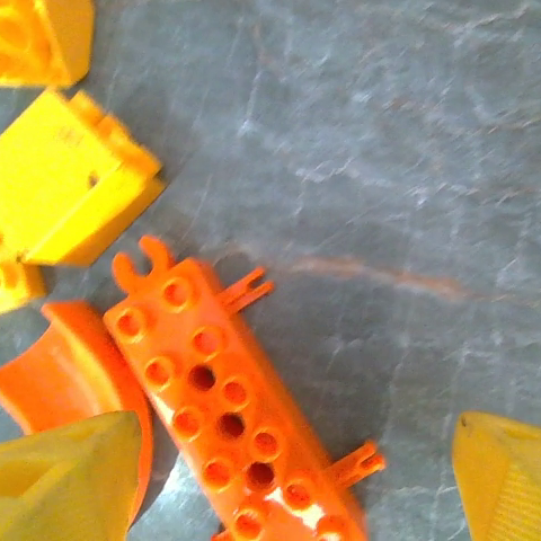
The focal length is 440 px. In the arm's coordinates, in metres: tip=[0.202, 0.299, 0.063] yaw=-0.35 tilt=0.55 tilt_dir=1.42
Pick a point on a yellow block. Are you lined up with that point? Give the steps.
Yellow block: at (64, 179)
Where the gripper would land: (315, 389)
Gap right in the picture ≈ -0.067 m
Gap up in the picture ≈ 0.061 m
Picture right, in the arm's axes = (cos(yaw), sin(yaw)) = (cos(-0.35), sin(-0.35)) = (0.939, -0.343)
Picture up, in the arm's axes = (-sin(yaw), cos(yaw)) = (0.343, 0.939)
Move = gap right × picture right + gap up × picture up = -0.067 × (0.939, -0.343) + 0.061 × (0.343, 0.939) = (-0.042, 0.080) m
Goal = tip + move = (0.202, 0.299) + (-0.042, 0.080) = (0.160, 0.379) m
Length of the move = √((-0.042)² + 0.080²) = 0.090 m
Lined up (within 0.02 m)? 0.090 ≥ 0.02, so no
